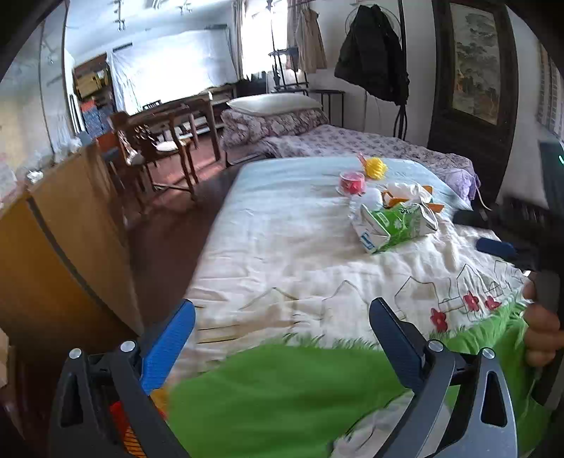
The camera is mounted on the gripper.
Taking depth into account, the bed at pixel [282, 247] and point [354, 135] are 56 inches apart.
For the bed at pixel [282, 247] versus point [111, 208], closer to the camera is the bed at pixel [282, 247].
The camera sees point [331, 372] at a depth of 5 inches.
